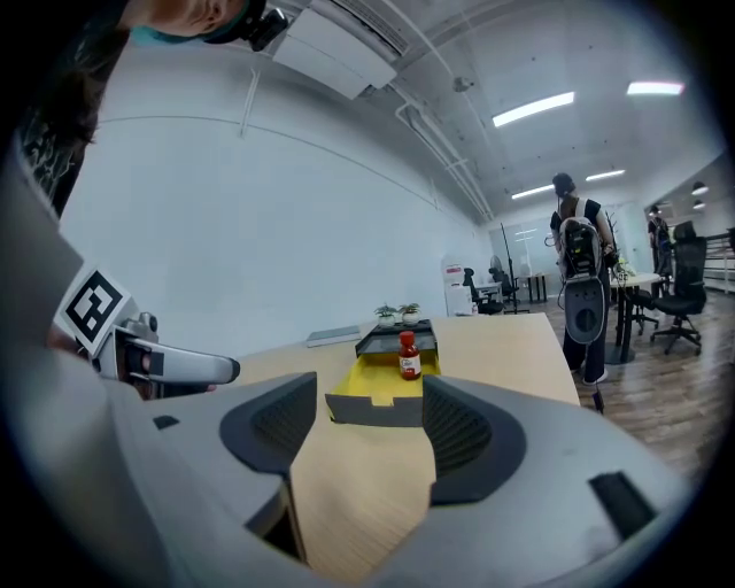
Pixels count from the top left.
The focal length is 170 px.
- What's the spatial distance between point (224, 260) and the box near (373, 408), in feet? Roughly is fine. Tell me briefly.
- A string stretched from point (224, 260) to the box near (373, 408) would measure 3 feet.
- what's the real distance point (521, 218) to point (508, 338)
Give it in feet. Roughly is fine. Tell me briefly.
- As the crow flies, point (521, 218) to point (508, 338) is 18 feet.
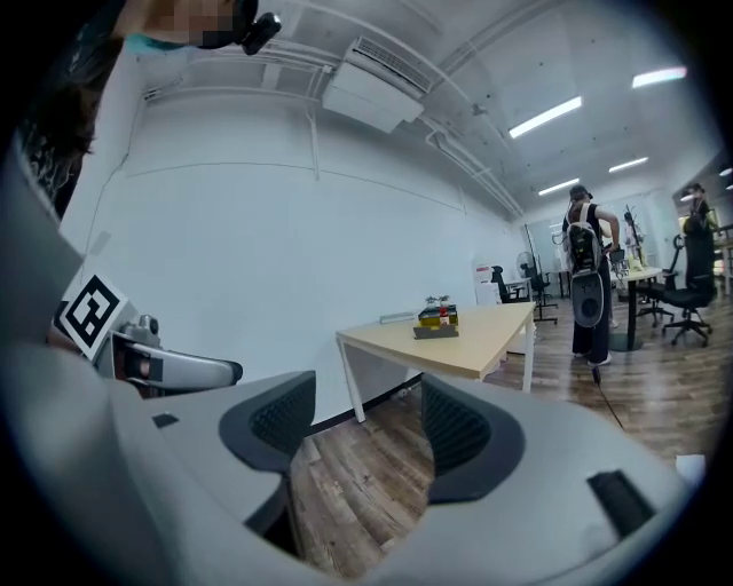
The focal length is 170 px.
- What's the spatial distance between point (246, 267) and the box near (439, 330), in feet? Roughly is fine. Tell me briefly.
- A string stretched from point (246, 267) to the box near (439, 330) would measure 4 feet.
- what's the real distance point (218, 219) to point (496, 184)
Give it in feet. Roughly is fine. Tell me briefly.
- As the crow flies, point (218, 219) to point (496, 184) is 15 feet.
